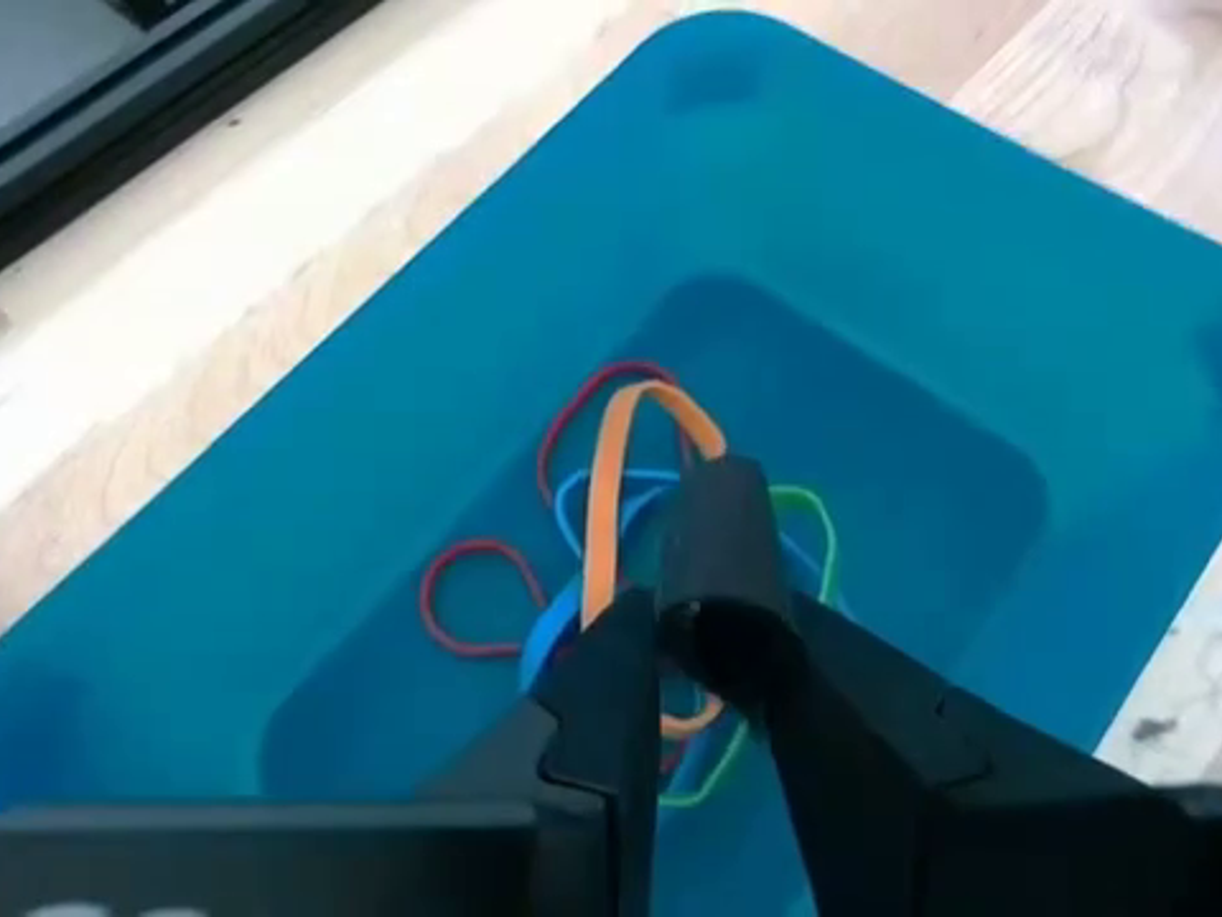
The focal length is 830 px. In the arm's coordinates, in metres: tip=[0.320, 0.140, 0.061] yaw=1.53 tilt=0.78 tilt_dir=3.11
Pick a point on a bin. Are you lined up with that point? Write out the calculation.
Bin: at (1080, 357)
Spot straight below the gripper: (701, 610)
Offset right in the picture ≈ 0.080 m
Offset up in the picture ≈ 0.059 m
Picture right, in the arm's axes = (cos(yaw), sin(yaw)) = (cos(1.53), sin(1.53)) = (0.041, 0.999)
Picture up, in the arm's axes = (-sin(yaw), cos(yaw)) = (-0.999, 0.041)
Move = offset right × picture right + offset up × picture up = 0.080 × (0.041, 0.999) + 0.059 × (-0.999, 0.041) = (-0.056, 0.082) m
Goal = tip + move = (0.320, 0.140) + (-0.056, 0.082) = (0.264, 0.222) m
Length of the move = √((-0.056)² + 0.082²) = 0.099 m
Lined up (within 0.02 m)? 0.099 ≥ 0.02, so no
